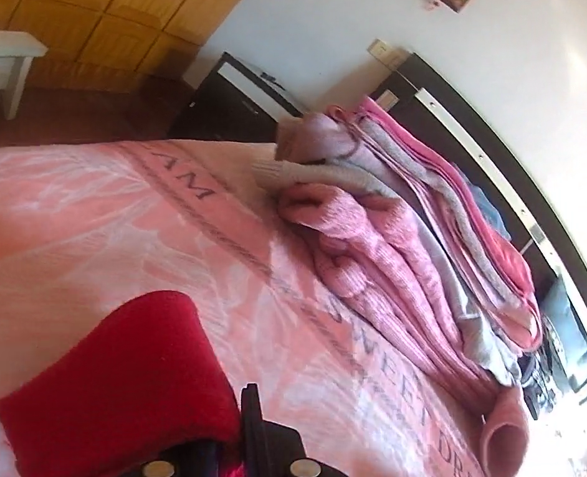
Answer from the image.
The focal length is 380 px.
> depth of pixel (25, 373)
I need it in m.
0.139 metres
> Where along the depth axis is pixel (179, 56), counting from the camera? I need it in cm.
175.7 centimetres
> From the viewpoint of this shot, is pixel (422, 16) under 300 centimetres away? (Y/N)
Y
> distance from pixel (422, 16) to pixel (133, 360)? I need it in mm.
1951 millimetres
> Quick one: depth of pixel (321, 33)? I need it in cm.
169.2 centimetres
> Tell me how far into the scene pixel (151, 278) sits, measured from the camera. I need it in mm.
260 millimetres
